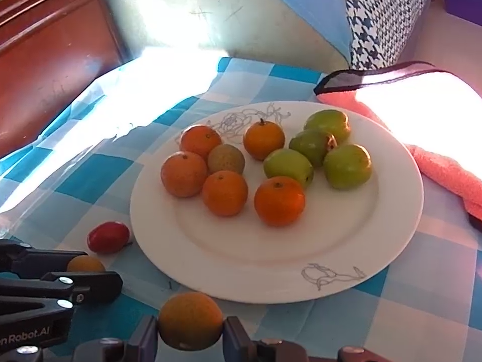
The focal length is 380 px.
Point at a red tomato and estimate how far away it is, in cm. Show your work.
Location: (105, 239)
Endpoints: (108, 221), (108, 254)
Size in pixels = 254 − 221 = 33 px
Real size ≈ 2.2 cm
Depth = focal length × real size / size in pixels = 380 × 2.2 / 33 = 25.3 cm
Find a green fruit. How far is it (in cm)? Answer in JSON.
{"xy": [348, 164], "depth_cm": 22.0}
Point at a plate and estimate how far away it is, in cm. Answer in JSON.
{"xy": [348, 235], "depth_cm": 20.9}
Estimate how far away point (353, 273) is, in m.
0.181
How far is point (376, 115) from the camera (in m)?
0.274
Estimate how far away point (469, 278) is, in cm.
17.4
